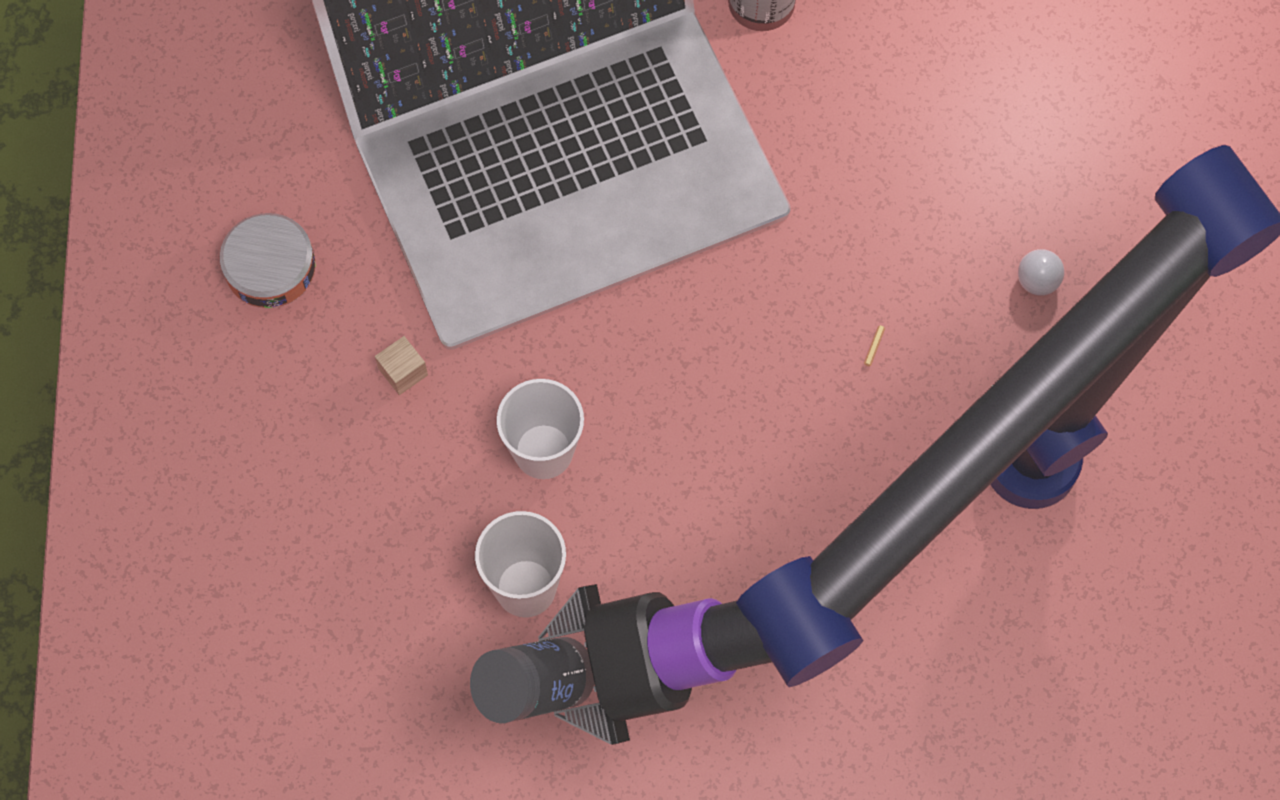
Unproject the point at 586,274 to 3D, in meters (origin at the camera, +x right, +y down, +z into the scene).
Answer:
(-0.050, -0.117, 2.110)

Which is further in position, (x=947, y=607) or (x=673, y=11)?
(x=673, y=11)

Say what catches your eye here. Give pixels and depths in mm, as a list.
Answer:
- cube [401,365]: 2055 mm

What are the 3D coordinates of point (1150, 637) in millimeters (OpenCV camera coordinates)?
(452, 210, 2004)

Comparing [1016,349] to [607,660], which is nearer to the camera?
[607,660]

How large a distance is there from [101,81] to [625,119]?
50.9 cm

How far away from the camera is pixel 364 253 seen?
2.13 meters

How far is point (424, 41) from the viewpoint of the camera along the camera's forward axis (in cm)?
209.2

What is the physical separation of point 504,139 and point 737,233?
0.790 ft

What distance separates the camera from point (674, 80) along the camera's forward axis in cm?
218.0

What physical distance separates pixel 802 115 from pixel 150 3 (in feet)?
2.12

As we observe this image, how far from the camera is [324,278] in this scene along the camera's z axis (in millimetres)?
2120

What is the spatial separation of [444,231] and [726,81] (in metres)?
0.31

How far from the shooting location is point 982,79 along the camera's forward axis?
2197 mm

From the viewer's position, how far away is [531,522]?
1.94 m

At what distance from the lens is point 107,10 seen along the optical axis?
221.9cm

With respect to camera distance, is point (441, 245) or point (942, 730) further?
point (441, 245)

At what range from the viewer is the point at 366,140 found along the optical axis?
2157mm
